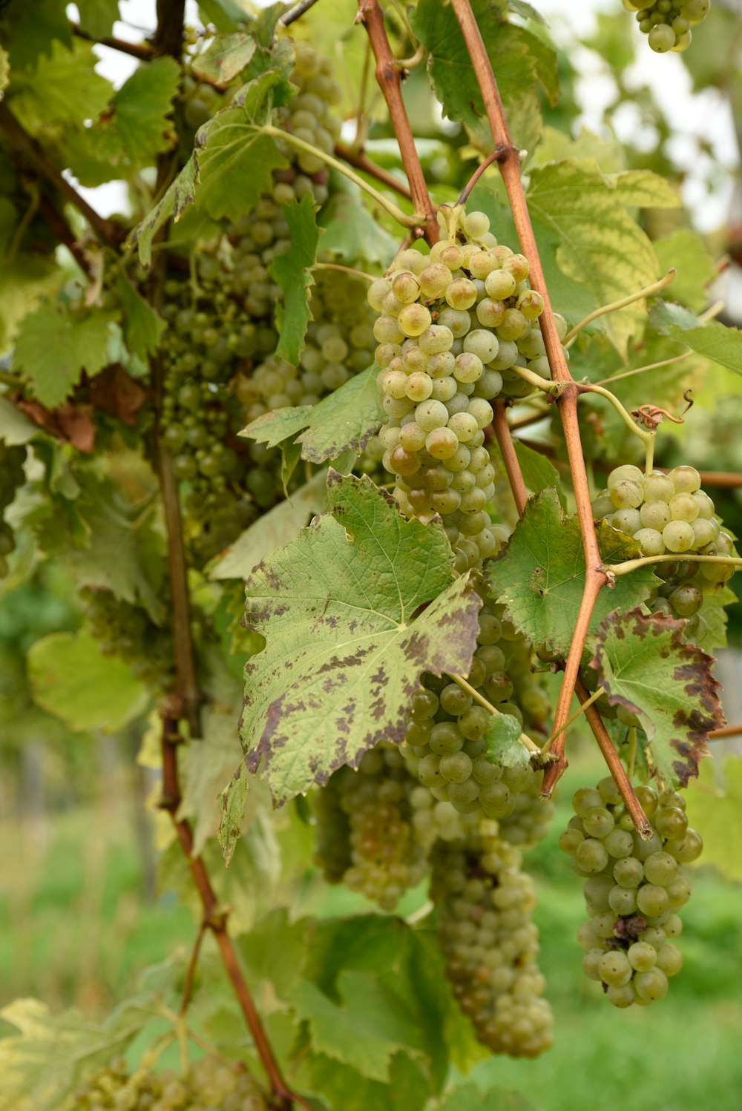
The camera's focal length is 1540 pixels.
Is the spot at pixel x=302, y=381 nearer to the camera than the vine leaf with brown spots seen at x=348, y=637, or the other way round?
vine leaf with brown spots seen at x=348, y=637
What is the distance between the camera and the grape bunch seen at x=451, y=376 in centimeters? Digits only.
63.6
need distance the vine leaf with brown spots seen at x=348, y=637 to the spot at pixel x=302, y=381
(Unit: centimeters) Digits only.
28.1
